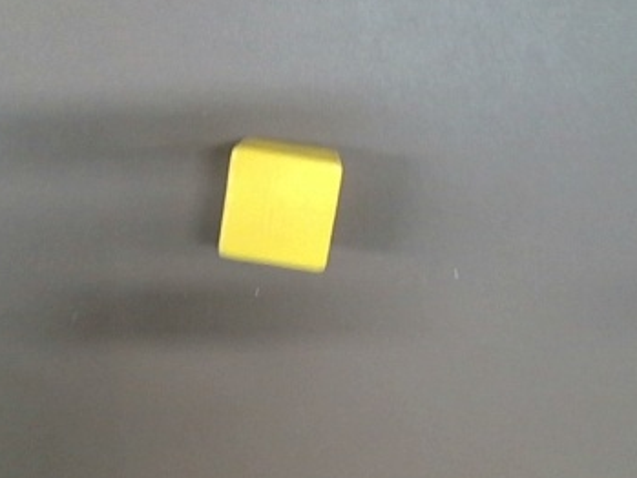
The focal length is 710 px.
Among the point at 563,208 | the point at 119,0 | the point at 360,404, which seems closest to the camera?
the point at 119,0

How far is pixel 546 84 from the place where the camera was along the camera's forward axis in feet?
1.156

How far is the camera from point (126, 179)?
0.361 meters

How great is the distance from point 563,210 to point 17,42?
0.944 ft

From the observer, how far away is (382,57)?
1.144 feet

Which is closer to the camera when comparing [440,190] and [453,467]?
[440,190]

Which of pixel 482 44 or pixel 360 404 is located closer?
pixel 482 44

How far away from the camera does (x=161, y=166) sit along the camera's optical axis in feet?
1.181

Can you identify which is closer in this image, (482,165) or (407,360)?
(482,165)

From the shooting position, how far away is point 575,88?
353mm

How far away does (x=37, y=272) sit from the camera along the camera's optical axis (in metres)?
0.372

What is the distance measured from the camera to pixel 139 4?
0.342 metres

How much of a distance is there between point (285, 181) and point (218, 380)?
132 mm

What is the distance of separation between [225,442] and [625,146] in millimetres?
263

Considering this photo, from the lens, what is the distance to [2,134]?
355 mm

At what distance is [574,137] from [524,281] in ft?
0.252

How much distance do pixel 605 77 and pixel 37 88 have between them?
11.06 inches

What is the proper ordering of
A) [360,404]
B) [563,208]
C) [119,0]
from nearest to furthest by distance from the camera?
[119,0]
[563,208]
[360,404]

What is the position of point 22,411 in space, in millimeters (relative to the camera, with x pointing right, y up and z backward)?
(-169, -98, -390)

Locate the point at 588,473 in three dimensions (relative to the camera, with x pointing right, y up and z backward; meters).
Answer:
(0.150, -0.131, -0.400)

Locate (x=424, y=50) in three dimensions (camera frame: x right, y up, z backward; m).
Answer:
(0.051, 0.092, -0.348)

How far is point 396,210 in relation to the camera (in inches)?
14.42

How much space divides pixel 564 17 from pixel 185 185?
7.98 inches
